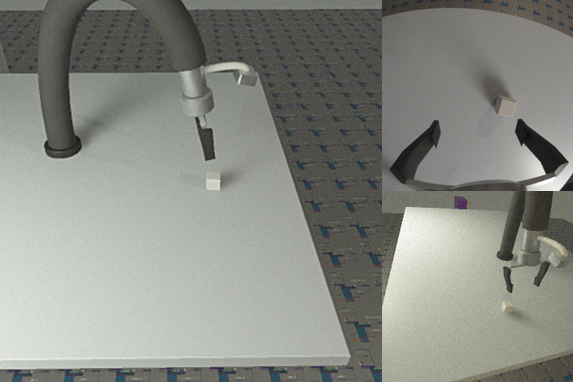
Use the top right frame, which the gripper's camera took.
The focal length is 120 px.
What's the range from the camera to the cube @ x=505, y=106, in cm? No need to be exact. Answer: It's 20 centimeters away.
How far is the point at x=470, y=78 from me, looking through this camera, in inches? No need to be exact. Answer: It's 9 inches away.
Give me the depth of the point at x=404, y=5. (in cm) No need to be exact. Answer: It's 88 centimeters away.
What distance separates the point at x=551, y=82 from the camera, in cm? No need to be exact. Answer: The camera is 22 centimeters from the point at x=551, y=82.
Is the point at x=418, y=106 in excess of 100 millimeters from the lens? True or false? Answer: true
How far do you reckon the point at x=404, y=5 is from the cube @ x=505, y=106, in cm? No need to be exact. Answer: Best guess: 154 centimeters.
